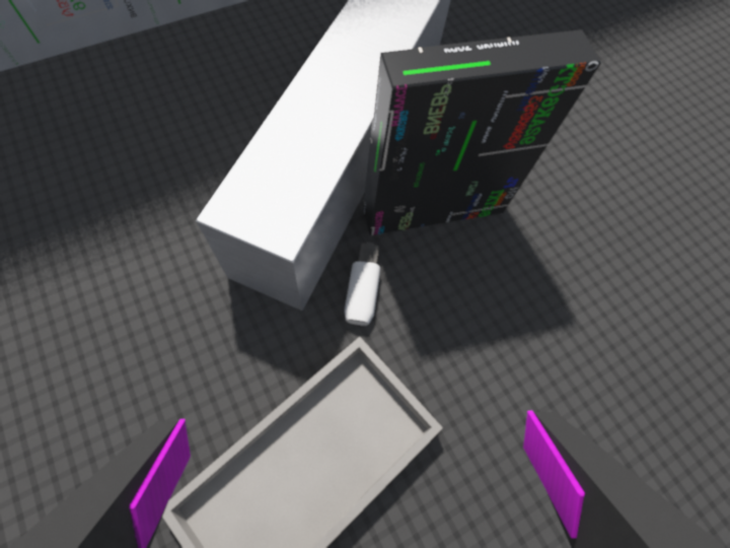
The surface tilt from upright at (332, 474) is 90°.
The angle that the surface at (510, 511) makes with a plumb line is 90°.
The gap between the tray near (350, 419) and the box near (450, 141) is 0.076 m.
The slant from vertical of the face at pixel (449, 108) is 0°.
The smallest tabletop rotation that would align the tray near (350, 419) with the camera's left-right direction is 42°.
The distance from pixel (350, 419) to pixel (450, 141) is 0.162 m.
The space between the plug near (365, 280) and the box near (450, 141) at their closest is 0.011 m.
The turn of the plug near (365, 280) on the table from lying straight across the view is 82°.
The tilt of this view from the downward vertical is 24°.
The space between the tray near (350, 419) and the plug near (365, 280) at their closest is 0.012 m.
